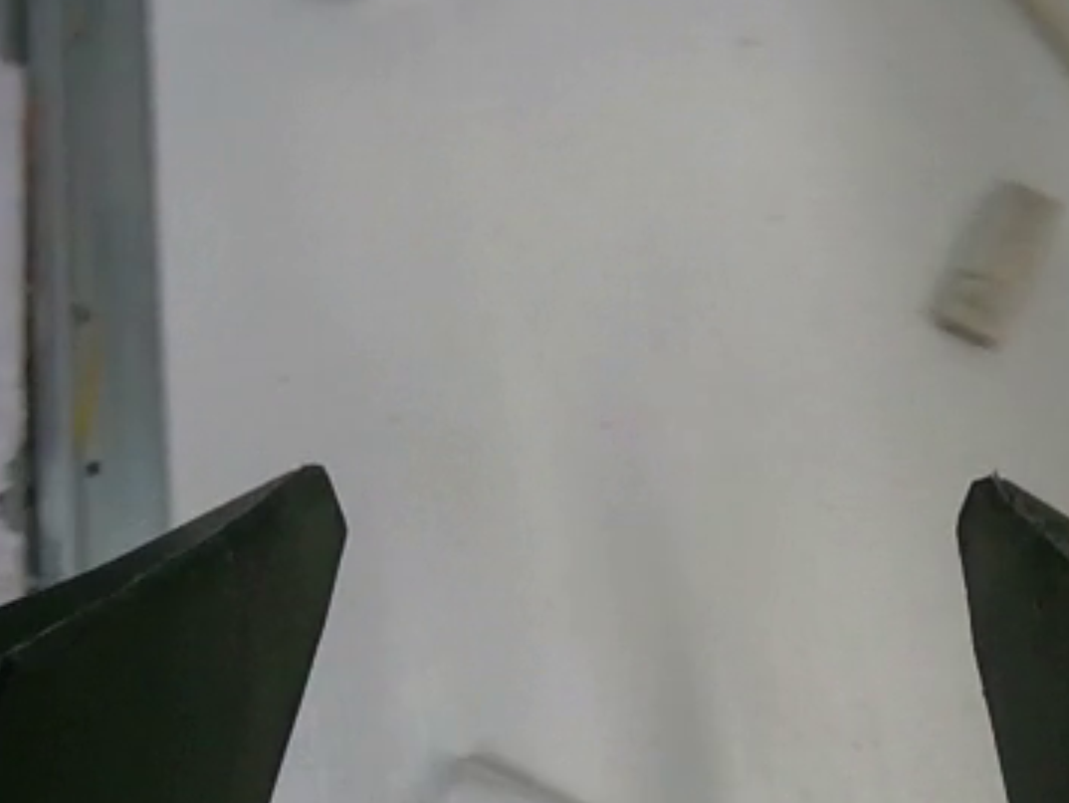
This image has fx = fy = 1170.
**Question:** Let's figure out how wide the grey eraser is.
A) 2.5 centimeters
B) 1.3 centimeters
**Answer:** A)

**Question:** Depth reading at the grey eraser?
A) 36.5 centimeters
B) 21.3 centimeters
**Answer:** A)

